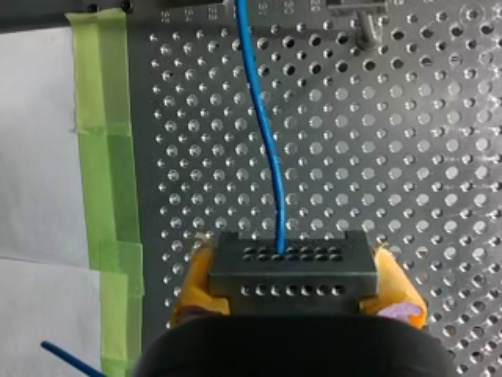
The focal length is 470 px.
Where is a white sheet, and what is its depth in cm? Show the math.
Location: (14, 181)
Endpoints: (18, 33), (18, 258)
Size in pixels = 258 - 33 = 225 px
Actual size ~ 20.0 cm
Distance = focal length * actual size / size in pixels = 470 * 20.0 / 225 = 41.8 cm
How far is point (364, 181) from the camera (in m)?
0.360
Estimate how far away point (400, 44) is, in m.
0.342
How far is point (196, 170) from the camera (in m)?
0.388
